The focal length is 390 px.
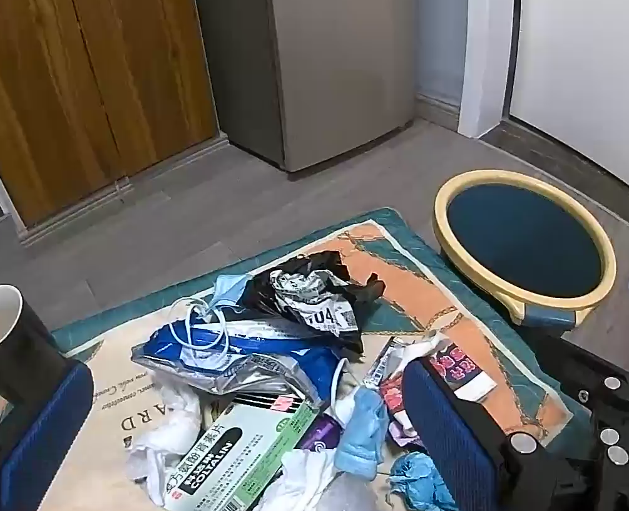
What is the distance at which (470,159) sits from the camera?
109.5 centimetres

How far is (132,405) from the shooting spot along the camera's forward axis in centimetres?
30.4

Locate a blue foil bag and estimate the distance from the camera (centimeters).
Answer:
(228,357), 29.1 centimeters

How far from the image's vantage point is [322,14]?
770 millimetres

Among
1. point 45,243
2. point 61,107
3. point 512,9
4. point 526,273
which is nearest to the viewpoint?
point 526,273

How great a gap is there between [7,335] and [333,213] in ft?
2.442

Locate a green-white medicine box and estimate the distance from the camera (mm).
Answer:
(246, 466), 225 mm

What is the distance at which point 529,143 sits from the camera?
3.971ft

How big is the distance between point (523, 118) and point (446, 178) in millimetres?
677

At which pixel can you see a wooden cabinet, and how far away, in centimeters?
(65, 31), 59.5 centimeters

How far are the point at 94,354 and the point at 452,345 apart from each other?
0.346 m

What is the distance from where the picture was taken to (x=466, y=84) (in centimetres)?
110.5

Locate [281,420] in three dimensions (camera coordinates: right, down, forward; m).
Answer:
(-0.020, 0.117, 0.256)

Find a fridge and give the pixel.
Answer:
(334, 6)

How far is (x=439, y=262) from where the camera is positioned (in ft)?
1.398

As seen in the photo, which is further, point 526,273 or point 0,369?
point 526,273

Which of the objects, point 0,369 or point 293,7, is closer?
point 0,369

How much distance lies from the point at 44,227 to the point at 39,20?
0.511m

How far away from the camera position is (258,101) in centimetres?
90.3

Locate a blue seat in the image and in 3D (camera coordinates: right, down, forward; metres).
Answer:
(525, 244), at (0.341, -0.018, 0.553)

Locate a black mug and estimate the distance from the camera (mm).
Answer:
[2, 344], 217 mm

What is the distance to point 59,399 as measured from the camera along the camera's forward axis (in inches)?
2.89

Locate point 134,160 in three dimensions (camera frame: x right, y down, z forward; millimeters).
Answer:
(-453, -249, 889)
